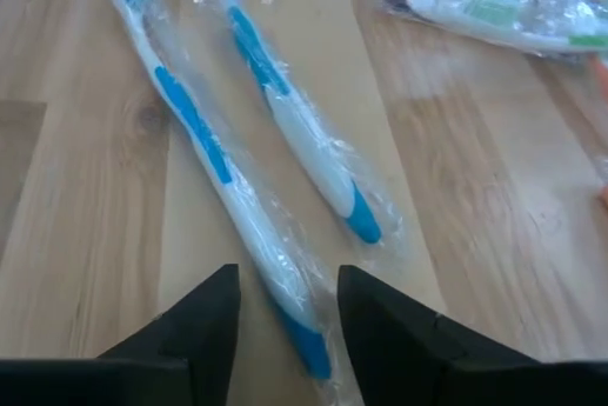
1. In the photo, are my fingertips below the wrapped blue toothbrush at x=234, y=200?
yes
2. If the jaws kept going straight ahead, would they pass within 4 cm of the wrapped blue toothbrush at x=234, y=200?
yes
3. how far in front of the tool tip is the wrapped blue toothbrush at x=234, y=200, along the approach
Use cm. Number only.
0.7
